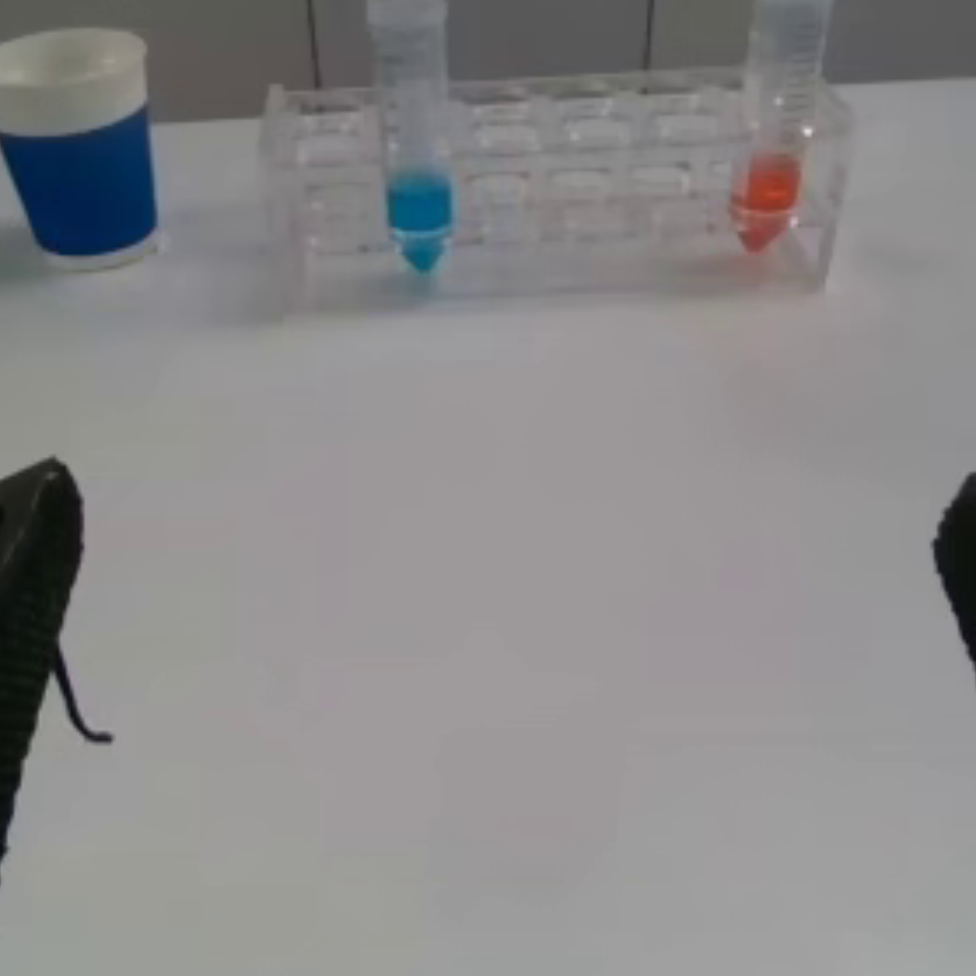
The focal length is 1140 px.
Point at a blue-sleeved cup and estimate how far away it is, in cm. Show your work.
Location: (61, 96)
Edges: (55, 34), (71, 267)
Size in pixels = sqrt((71 - 55)^2 + (267 - 34)^2) = 234 px
Physical size: about 10.6 cm
Distance = focal length * physical size / size in pixels = 1140 * 10.6 / 234 = 51.6 cm
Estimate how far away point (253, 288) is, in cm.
51.4
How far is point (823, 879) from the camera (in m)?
0.276
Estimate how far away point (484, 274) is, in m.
0.492
